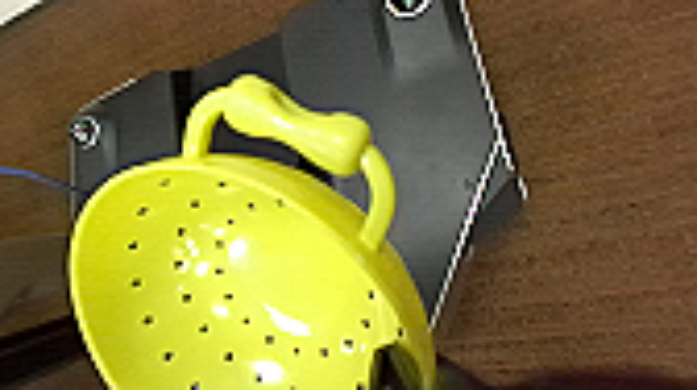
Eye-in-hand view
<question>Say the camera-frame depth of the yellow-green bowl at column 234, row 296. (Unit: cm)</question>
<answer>15.8</answer>
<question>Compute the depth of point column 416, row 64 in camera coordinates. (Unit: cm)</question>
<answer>42.9</answer>
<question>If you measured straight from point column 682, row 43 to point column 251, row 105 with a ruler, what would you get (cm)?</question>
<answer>66.3</answer>
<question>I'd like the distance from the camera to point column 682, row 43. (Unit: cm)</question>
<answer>52.0</answer>
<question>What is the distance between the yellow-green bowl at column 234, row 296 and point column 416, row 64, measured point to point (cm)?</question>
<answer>35.6</answer>
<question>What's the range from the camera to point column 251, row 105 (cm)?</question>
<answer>12.0</answer>
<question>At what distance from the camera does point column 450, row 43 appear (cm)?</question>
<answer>41.8</answer>
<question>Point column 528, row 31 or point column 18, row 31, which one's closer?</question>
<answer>point column 528, row 31</answer>
